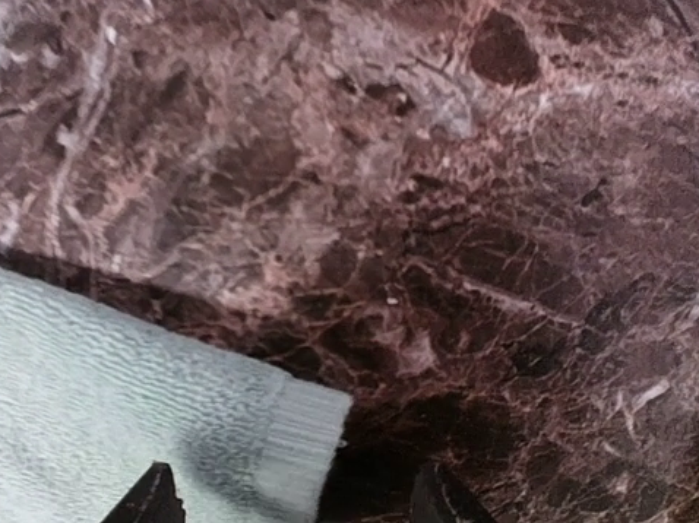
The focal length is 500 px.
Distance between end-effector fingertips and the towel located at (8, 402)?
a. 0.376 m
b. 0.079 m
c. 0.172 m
b
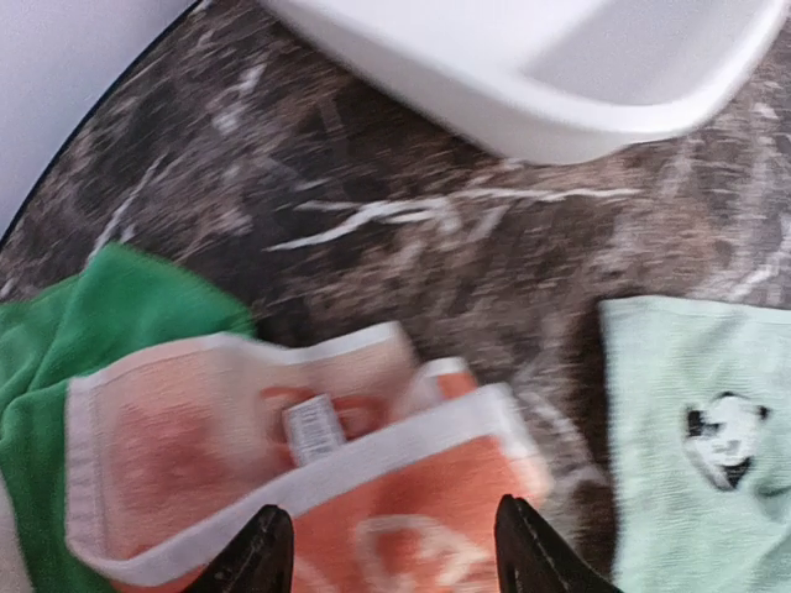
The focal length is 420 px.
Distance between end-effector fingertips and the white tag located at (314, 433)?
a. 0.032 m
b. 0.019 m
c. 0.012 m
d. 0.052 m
d
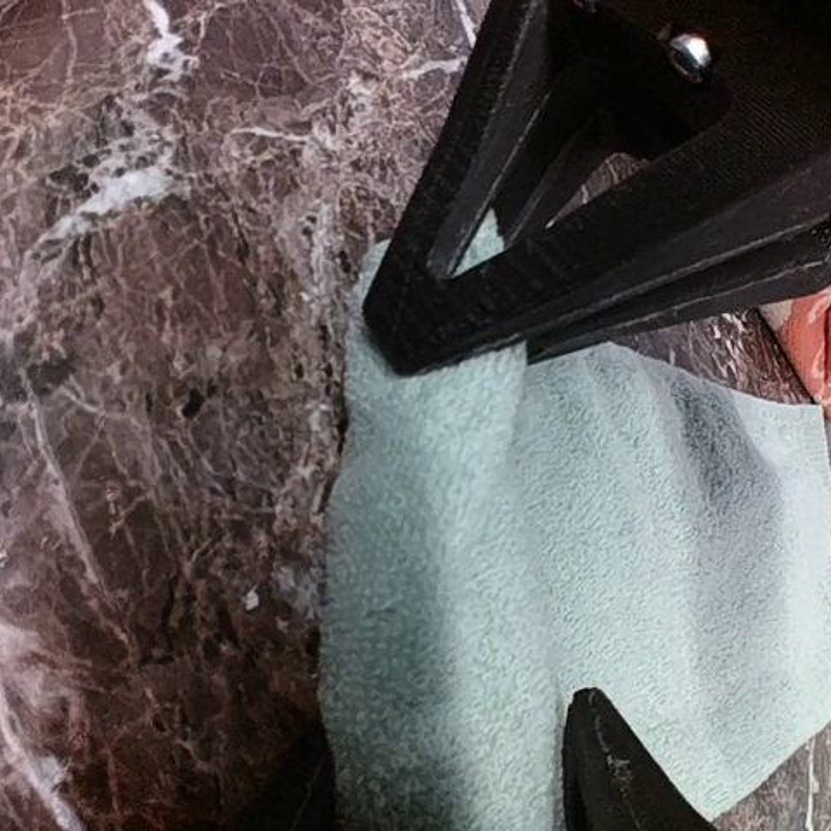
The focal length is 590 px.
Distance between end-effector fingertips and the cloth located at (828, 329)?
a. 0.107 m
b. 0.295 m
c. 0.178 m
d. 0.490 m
b
